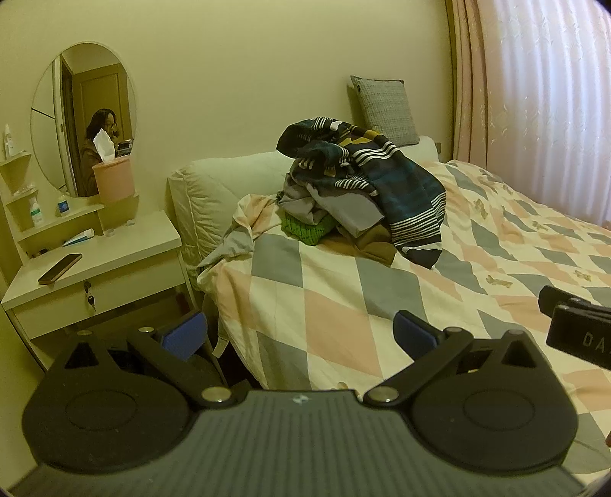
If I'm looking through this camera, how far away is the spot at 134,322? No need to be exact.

91 cm from the camera.

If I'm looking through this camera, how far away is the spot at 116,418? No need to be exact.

5 cm from the camera.

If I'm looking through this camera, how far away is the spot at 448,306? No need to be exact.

50 cm from the camera.

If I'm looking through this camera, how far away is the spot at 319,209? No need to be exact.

65 cm from the camera.

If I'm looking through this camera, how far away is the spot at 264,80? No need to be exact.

103 cm from the camera.

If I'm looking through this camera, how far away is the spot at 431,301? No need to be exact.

51 cm from the camera.

